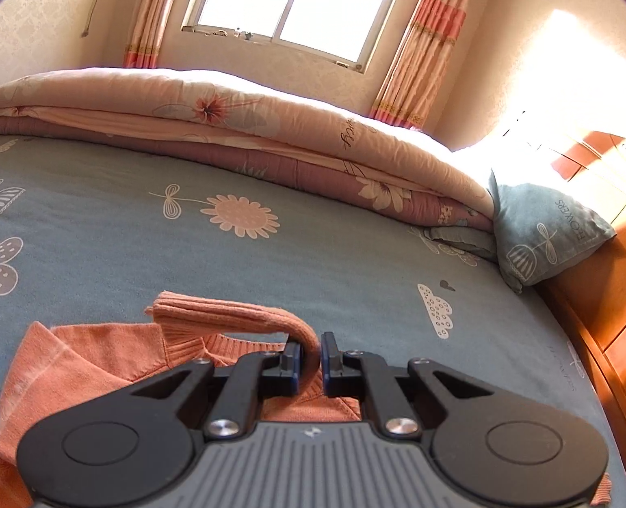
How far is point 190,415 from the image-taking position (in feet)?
0.218

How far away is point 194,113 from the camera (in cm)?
61.0

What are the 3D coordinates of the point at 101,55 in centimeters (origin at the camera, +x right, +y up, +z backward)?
(-165.0, 159.1, -154.6)

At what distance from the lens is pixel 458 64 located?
1778mm

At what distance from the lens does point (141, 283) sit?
34.1 centimetres

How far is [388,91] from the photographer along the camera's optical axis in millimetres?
1842

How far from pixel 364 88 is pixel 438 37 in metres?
0.704

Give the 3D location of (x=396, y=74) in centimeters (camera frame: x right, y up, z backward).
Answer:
(57.2, 125.0, -176.9)

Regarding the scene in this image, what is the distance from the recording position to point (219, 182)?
0.637 meters

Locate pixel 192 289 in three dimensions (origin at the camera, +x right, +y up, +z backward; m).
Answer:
(-0.155, -0.045, -0.368)

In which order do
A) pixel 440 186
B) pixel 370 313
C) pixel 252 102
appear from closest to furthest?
pixel 370 313, pixel 252 102, pixel 440 186

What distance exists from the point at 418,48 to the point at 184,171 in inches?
75.35

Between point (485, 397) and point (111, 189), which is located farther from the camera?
point (111, 189)

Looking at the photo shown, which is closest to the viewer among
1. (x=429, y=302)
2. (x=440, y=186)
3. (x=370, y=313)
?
(x=370, y=313)

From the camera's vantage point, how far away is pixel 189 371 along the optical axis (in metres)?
0.083

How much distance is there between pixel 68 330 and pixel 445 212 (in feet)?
2.861

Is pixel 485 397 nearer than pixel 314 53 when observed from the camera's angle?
Yes

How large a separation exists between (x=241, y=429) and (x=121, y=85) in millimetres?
812

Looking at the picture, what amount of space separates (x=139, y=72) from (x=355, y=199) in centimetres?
67.8

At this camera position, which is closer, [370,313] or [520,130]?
[370,313]

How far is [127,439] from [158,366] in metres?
0.250

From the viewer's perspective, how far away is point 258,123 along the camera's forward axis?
25.19 inches

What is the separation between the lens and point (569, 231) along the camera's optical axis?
23.74 inches
